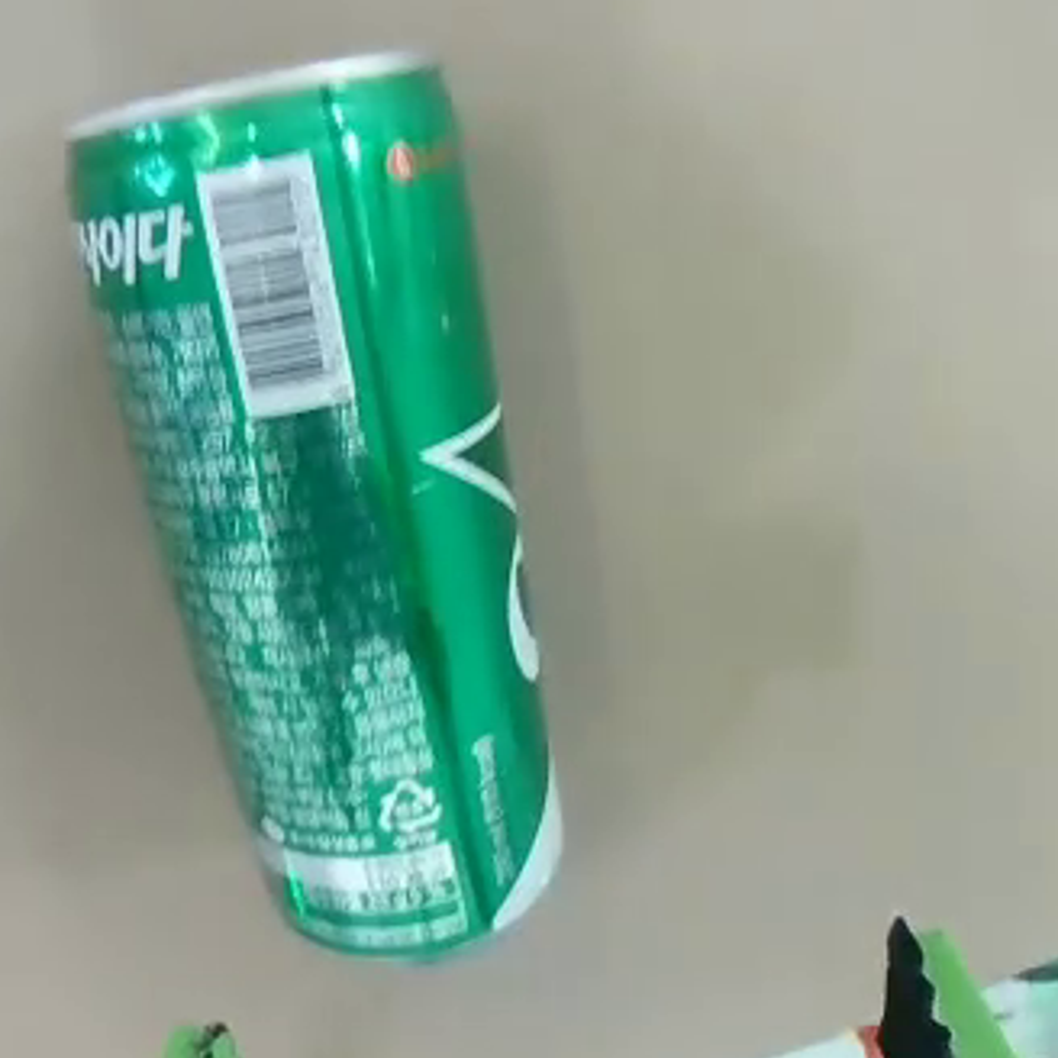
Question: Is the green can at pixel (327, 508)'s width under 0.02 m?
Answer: no

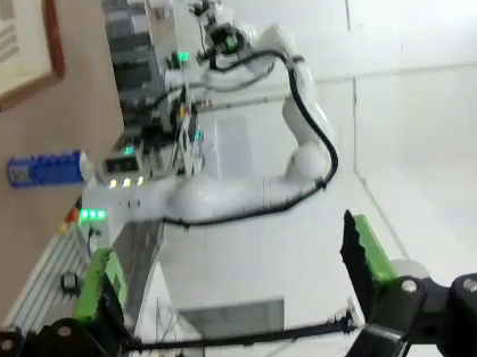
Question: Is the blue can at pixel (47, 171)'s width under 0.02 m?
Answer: no

